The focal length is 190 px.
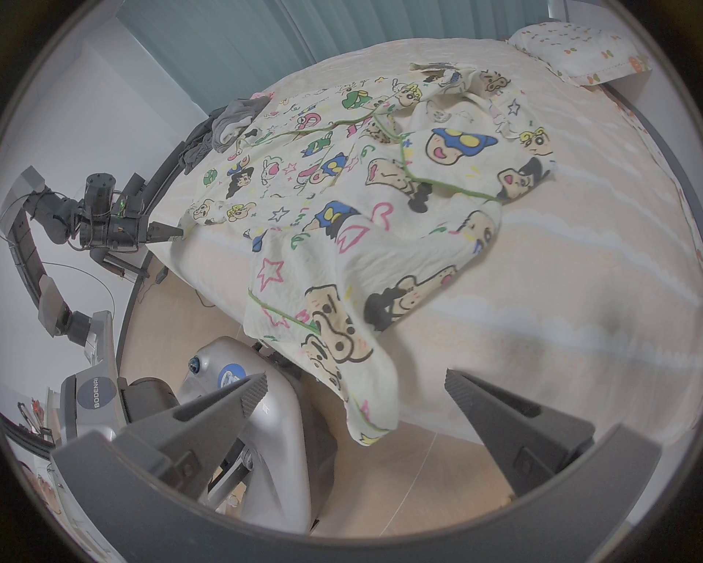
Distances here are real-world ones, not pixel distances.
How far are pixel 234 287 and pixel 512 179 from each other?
0.907 ft

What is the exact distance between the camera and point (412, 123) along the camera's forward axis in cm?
16.3

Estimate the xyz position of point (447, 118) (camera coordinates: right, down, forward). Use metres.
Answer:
(0.110, -0.186, 0.160)

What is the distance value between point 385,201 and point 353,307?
72mm

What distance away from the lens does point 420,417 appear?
0.100 metres

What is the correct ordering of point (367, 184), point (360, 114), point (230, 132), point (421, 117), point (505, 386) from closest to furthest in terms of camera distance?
point (505, 386) → point (367, 184) → point (421, 117) → point (360, 114) → point (230, 132)

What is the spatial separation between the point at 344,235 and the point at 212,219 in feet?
0.870

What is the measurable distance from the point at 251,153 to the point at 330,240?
0.313 m

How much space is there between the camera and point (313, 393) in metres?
0.539

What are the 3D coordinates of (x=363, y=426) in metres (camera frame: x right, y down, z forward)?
(0.007, 0.081, 0.091)

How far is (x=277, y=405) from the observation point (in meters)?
0.322

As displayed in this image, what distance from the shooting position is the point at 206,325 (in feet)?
2.738

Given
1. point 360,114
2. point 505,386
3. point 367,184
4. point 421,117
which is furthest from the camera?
point 360,114

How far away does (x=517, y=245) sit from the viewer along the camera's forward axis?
99 millimetres

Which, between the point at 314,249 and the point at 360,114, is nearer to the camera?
the point at 314,249

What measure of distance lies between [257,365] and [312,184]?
37.9cm

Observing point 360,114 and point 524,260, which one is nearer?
point 524,260

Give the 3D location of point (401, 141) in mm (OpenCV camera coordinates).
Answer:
(43, -120, 136)

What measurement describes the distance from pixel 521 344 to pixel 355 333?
9.7 centimetres

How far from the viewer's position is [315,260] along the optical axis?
126mm

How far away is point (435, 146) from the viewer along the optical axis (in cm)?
12.4

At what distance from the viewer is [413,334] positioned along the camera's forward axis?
11.0 cm

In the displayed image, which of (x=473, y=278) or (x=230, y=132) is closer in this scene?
(x=473, y=278)
